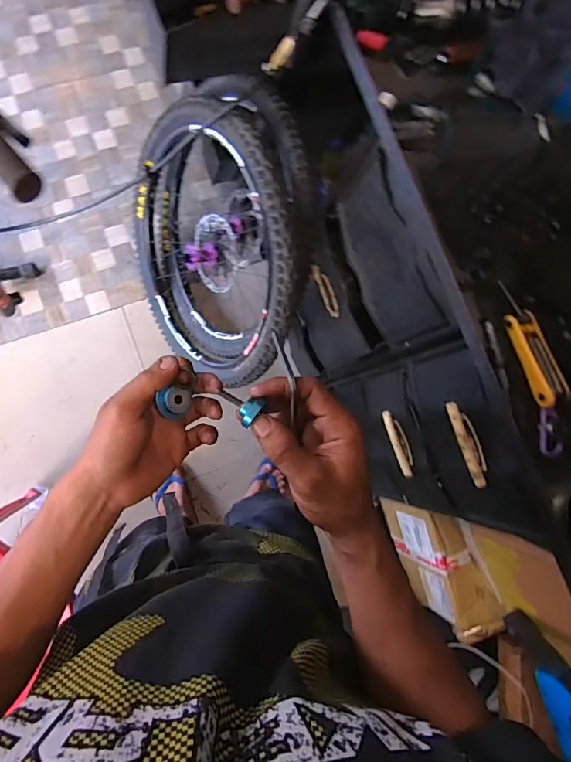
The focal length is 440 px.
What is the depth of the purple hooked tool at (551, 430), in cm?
61.3
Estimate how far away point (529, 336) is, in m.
0.603
